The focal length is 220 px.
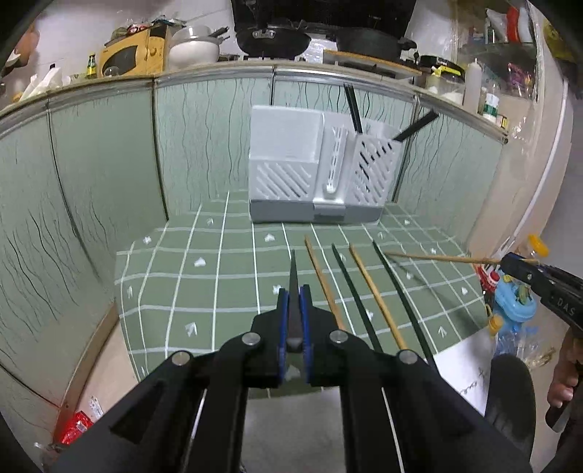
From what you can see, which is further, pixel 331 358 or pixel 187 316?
pixel 187 316

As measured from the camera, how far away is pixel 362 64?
0.665 m

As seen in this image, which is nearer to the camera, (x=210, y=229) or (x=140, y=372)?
(x=140, y=372)

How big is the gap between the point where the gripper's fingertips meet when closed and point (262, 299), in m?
0.123

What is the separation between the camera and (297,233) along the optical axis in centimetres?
35.1

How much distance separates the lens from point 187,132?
2.168 feet

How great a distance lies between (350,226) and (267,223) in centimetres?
14.4

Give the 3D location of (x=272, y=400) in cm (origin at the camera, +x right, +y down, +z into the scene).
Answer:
(-1.6, 13.6, 15.6)

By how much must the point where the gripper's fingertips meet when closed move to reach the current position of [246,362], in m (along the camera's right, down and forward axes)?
(-0.015, 0.007, -0.063)

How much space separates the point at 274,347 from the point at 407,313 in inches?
9.05

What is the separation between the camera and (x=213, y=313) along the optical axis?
221 millimetres

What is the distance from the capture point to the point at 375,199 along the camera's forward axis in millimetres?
366

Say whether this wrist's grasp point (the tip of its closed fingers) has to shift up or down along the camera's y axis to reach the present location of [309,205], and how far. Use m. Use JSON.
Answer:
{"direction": "up", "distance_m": 0.093}

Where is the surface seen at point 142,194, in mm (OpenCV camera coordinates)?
(-557, -177, 689)

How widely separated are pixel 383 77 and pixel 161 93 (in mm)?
743

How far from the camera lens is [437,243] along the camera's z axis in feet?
1.230

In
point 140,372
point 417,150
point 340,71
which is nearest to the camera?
point 140,372

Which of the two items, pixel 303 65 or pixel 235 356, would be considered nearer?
pixel 235 356

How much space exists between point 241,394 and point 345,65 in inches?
42.42

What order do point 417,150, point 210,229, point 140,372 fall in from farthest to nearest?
1. point 417,150
2. point 210,229
3. point 140,372

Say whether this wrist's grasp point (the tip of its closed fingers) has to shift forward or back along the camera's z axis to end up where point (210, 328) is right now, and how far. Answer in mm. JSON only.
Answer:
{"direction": "forward", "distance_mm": 76}

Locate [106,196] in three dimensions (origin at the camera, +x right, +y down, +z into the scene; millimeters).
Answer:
(-567, -138, 503)

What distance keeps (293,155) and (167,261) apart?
9.34 inches

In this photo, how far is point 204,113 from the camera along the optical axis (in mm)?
619

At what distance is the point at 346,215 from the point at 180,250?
0.270 meters

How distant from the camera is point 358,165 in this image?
0.323 m

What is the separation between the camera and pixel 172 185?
79.0 centimetres
